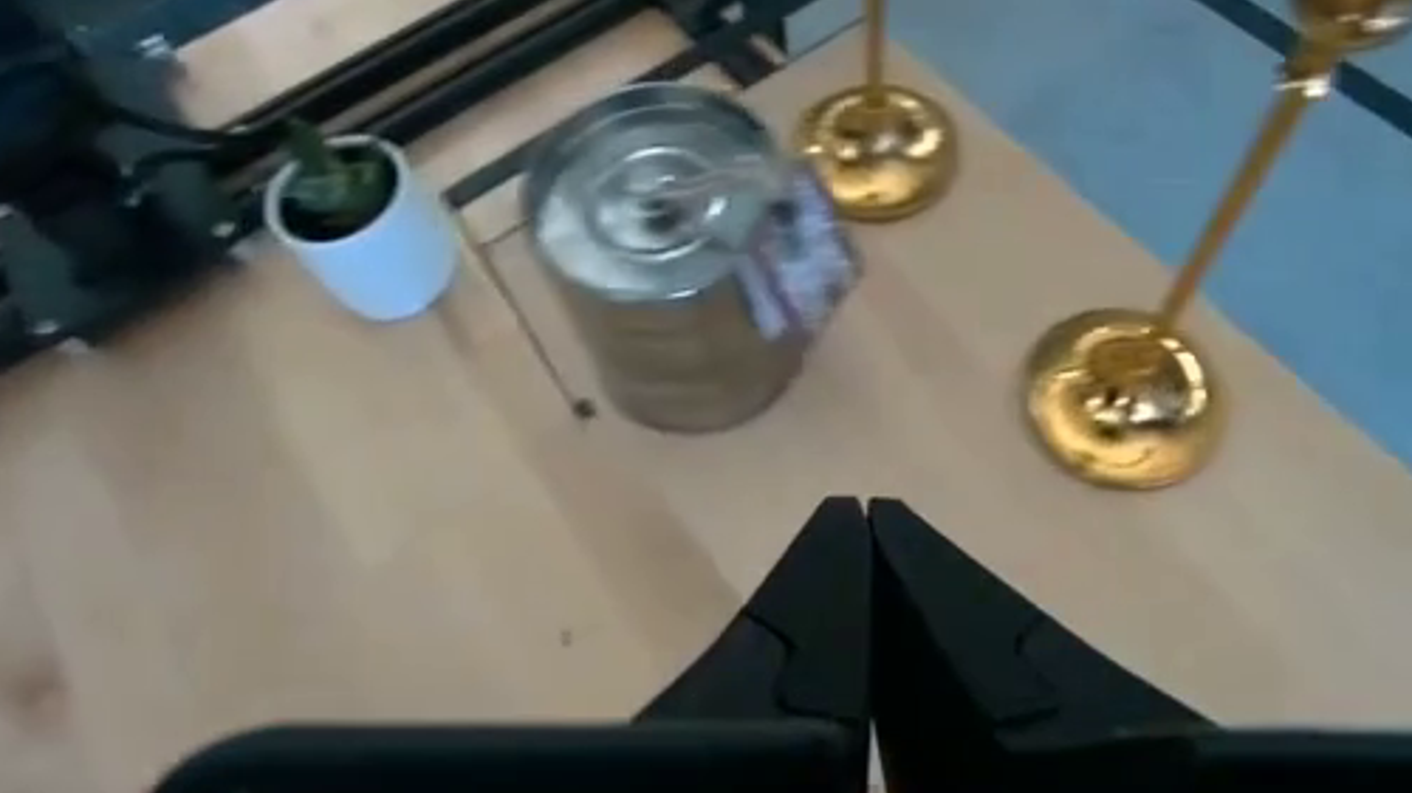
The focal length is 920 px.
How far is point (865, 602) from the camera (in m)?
0.08
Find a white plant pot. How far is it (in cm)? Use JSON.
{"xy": [382, 266], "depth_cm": 48.7}
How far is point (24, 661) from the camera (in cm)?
44.8
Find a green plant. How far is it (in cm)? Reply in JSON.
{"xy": [340, 190], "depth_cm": 47.5}
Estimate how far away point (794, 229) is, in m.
0.25
